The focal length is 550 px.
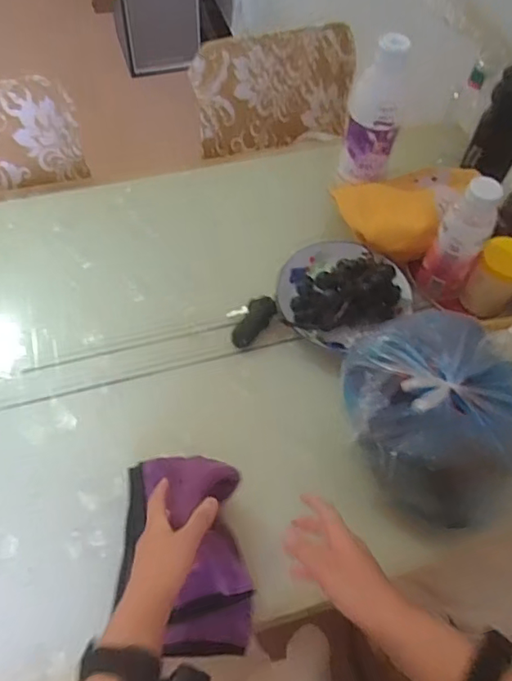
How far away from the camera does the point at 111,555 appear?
60.9cm

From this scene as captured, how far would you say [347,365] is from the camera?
62.6 centimetres

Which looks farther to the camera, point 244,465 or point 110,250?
point 110,250

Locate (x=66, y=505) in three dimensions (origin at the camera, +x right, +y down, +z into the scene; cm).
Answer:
(-22.4, 19.5, 64.5)

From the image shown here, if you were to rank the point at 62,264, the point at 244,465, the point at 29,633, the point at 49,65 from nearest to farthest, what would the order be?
1. the point at 29,633
2. the point at 244,465
3. the point at 62,264
4. the point at 49,65

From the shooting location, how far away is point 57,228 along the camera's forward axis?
0.860 m

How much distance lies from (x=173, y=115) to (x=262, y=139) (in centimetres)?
146.5

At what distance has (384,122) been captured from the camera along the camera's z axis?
0.784 m

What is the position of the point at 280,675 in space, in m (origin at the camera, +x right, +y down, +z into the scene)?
(0.033, 0.439, 0.713)

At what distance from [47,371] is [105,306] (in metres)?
0.126

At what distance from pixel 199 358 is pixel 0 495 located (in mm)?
295

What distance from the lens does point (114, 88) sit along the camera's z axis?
233.2cm

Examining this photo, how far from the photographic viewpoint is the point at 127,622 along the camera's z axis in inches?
16.56

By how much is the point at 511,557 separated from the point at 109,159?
2281 millimetres

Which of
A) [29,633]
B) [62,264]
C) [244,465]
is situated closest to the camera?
[29,633]

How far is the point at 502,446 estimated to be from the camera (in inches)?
21.50

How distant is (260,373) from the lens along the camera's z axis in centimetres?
74.1

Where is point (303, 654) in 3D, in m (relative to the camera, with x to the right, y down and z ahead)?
(0.068, 0.452, 0.784)

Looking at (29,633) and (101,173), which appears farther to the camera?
(101,173)

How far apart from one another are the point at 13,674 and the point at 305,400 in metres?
0.438

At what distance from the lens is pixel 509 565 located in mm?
758

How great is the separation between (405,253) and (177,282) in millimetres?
342

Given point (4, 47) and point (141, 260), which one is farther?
point (4, 47)
